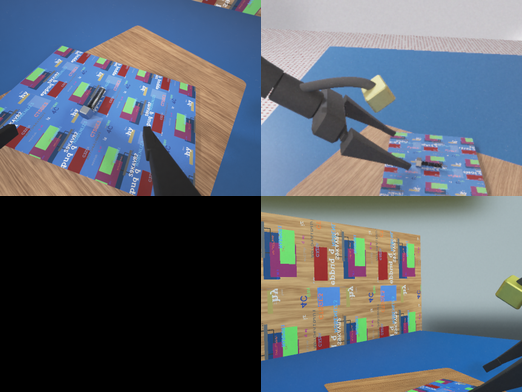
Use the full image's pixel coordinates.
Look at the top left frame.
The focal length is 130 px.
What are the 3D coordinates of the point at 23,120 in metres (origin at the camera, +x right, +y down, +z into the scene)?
(-0.123, 0.026, 0.147)

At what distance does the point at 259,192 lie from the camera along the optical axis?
5.76 inches

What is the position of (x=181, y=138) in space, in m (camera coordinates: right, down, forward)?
(0.063, 0.050, 0.158)

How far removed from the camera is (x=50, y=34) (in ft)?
0.867

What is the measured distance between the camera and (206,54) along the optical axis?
0.951 ft

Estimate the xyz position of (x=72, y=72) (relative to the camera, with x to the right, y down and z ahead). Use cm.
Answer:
(-8.8, -3.8, 19.6)

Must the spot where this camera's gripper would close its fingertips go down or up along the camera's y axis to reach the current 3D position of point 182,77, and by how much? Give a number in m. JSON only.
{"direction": "up", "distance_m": 0.064}

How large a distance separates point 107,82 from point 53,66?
0.088m

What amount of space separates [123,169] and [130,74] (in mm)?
135

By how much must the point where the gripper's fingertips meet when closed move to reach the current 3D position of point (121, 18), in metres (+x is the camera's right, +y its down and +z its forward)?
(0.017, -0.234, 0.235)

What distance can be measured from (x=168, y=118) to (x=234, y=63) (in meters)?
0.235

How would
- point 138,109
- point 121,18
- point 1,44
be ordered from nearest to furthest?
point 138,109, point 1,44, point 121,18

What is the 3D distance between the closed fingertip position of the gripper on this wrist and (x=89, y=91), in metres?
0.087

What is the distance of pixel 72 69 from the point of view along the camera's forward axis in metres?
0.200

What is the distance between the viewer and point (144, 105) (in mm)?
179

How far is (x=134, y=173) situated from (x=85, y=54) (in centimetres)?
19.6

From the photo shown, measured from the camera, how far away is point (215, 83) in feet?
0.783

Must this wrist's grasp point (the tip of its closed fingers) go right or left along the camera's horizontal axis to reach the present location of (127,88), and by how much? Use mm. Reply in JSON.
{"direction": "right", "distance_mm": 36}

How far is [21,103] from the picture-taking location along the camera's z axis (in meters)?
0.158

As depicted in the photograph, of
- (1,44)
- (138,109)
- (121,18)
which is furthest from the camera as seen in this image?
(121,18)

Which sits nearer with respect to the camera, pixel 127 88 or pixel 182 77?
pixel 127 88

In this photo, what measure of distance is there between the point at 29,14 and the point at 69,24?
9.9 cm

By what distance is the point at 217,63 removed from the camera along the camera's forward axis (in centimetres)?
27.7

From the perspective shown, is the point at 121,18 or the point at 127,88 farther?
the point at 121,18

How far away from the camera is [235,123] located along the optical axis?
0.641 ft

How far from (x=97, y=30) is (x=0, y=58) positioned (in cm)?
18.5
